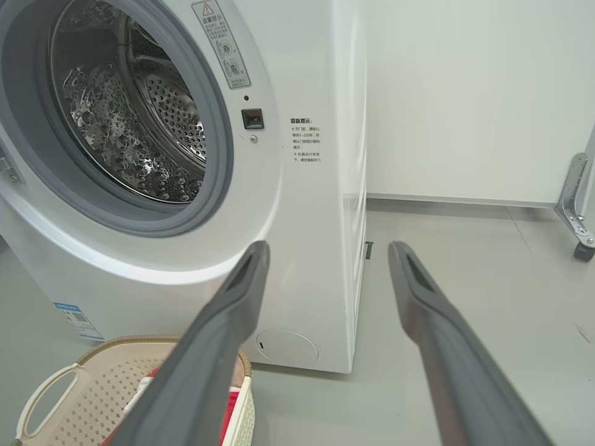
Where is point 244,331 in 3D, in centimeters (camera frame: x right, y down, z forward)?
(-1.4, 2.8, 8.1)

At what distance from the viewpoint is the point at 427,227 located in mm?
898

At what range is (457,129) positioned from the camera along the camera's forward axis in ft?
2.525

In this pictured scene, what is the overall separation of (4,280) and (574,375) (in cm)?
138.4

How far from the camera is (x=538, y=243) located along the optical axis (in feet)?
2.568

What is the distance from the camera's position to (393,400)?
1.617 feet

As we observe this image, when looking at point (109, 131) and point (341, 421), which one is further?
point (109, 131)

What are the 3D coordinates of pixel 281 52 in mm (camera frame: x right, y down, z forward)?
(-13, -142, 255)

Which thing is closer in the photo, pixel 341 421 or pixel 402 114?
pixel 341 421

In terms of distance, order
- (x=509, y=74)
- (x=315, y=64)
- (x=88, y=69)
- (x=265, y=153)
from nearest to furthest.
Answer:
(x=315, y=64), (x=265, y=153), (x=88, y=69), (x=509, y=74)

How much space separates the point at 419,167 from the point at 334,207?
0.634 meters

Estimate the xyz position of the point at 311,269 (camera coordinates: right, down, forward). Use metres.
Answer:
(0.018, 0.059, 0.389)

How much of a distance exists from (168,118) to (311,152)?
577mm

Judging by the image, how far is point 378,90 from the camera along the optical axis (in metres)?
0.771

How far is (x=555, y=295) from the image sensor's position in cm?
63.1

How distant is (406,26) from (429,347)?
2.602 ft

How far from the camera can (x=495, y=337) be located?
566 millimetres

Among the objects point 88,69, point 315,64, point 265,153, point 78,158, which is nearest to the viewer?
point 315,64

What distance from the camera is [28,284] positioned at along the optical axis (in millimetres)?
864

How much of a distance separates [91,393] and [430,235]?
32.36 inches

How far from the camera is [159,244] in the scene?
453 mm

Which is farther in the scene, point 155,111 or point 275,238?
point 155,111

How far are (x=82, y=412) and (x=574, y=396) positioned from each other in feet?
2.495
